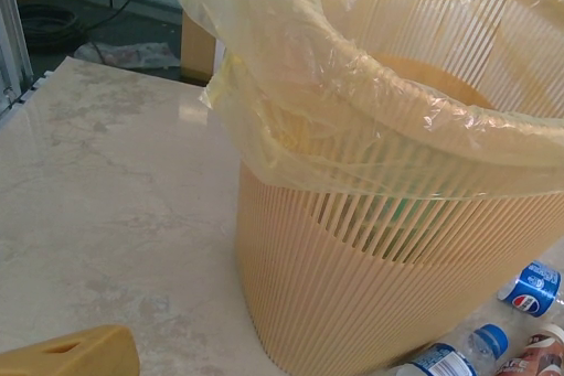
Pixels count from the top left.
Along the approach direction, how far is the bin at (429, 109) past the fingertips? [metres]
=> About 0.082 metres along the axis.
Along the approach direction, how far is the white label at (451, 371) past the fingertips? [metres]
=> About 0.179 metres along the axis.
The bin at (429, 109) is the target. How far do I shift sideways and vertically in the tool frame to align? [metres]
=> Go 0.030 metres to the right and 0.028 metres up.
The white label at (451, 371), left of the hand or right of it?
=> My answer: right.
